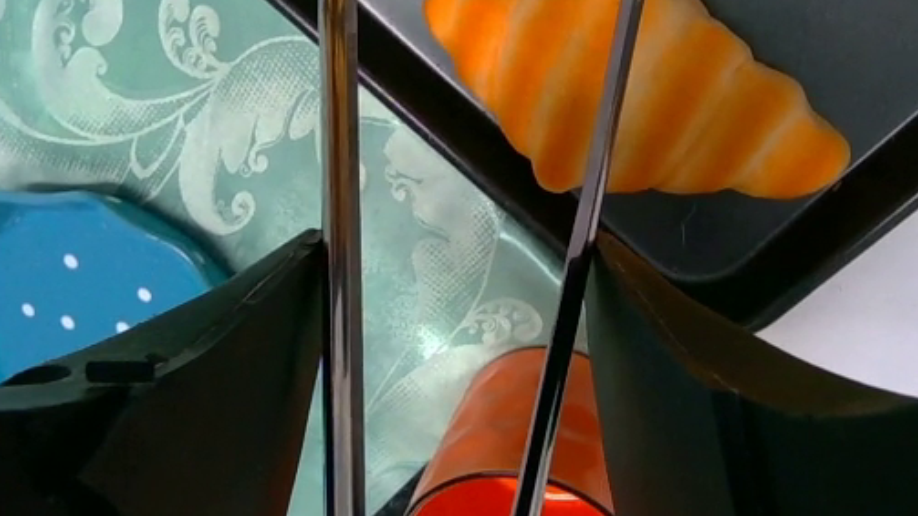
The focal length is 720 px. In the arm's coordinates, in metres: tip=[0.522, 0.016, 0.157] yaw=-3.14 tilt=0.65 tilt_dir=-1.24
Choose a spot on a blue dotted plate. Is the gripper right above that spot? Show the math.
Blue dotted plate: pixel (39, 278)
Where the gripper would land: (538, 137)
Gap right in the picture ~ -0.251 m
Gap up in the picture ~ -0.096 m
Picture right, in the arm's axes = (cos(yaw), sin(yaw)) = (cos(-3.14), sin(-3.14)) = (-1.000, -0.002)
Picture up, in the arm's axes = (-sin(yaw), cos(yaw)) = (0.002, -1.000)
Move = gap right * picture right + gap up * picture up = -0.251 * (-1.000, -0.002) + (-0.096) * (0.002, -1.000) = (0.251, 0.097) m
Target = tip + move = (0.522, 0.016) + (0.251, 0.097) = (0.773, 0.113) m
Length of the move = sqrt(0.251**2 + 0.097**2) = 0.269 m
Lined up (within 0.02 m)? 0.269 >= 0.02, so no
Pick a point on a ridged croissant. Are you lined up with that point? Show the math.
Ridged croissant: pixel (712, 119)
Where the gripper would land: (538, 137)
Gap right in the picture ~ 0.055 m
Gap up in the picture ~ 0.010 m
Picture right, in the arm's axes = (cos(yaw), sin(yaw)) = (cos(-3.14), sin(-3.14)) = (-1.000, -0.002)
Picture up, in the arm's axes = (-sin(yaw), cos(yaw)) = (0.002, -1.000)
Move = gap right * picture right + gap up * picture up = 0.055 * (-1.000, -0.002) + 0.010 * (0.002, -1.000) = (-0.055, -0.010) m
Target = tip + move = (0.522, 0.016) + (-0.055, -0.010) = (0.467, 0.006) m
Length of the move = sqrt((-0.055)**2 + (-0.010)**2) = 0.056 m
Lined up (within 0.02 m)? 0.056 >= 0.02, so no
